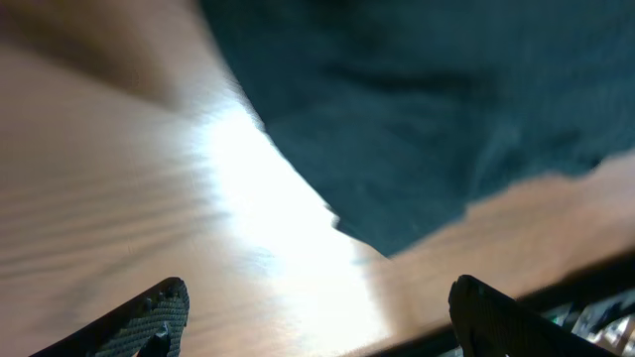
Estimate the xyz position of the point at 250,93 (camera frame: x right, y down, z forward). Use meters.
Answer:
(-0.029, -0.036, 0.135)

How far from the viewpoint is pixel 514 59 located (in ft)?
0.526

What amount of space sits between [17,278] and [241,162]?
12.1 centimetres

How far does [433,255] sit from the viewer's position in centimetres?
23.2

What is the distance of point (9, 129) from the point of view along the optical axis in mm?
119

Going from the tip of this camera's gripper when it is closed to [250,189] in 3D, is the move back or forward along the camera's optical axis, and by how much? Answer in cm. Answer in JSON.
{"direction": "forward", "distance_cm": 6.6}

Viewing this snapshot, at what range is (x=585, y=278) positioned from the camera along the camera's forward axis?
1.045ft

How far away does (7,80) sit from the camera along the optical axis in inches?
4.36

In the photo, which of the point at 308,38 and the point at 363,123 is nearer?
the point at 308,38

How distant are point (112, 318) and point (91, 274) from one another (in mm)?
122

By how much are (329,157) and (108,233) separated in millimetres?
113

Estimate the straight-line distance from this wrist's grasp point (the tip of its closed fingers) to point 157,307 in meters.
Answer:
0.042

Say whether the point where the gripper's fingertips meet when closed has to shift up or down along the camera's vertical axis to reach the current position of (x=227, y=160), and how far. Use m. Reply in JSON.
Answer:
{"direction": "up", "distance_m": 0.042}

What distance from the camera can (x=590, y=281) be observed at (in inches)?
12.56

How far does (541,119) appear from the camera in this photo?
0.188m

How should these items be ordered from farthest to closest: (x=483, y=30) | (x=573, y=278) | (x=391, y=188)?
(x=573, y=278) > (x=391, y=188) > (x=483, y=30)

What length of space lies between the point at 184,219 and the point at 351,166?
89 mm

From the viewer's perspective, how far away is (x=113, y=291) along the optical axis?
172mm

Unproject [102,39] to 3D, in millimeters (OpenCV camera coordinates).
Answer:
(-76, -49, 111)

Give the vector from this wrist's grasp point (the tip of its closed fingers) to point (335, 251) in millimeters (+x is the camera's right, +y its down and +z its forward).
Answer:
(11, 12, 107)

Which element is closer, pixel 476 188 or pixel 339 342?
pixel 476 188

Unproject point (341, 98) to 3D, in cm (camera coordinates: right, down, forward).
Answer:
(1.0, -3.7, 14.7)

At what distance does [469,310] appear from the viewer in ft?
0.275

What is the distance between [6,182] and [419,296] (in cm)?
25.9

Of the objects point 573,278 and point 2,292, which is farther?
point 573,278

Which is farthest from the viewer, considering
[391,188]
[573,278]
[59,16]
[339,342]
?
[573,278]

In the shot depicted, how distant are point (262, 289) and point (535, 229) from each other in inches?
8.35
